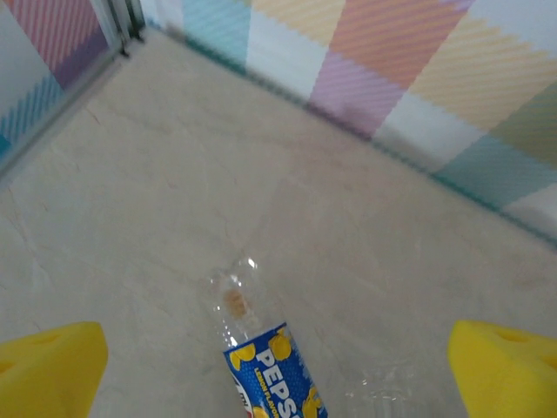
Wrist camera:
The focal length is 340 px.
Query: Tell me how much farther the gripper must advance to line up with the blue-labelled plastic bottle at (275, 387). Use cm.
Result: 9.7
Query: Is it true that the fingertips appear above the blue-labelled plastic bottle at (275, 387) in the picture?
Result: yes
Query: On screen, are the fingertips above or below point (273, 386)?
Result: above
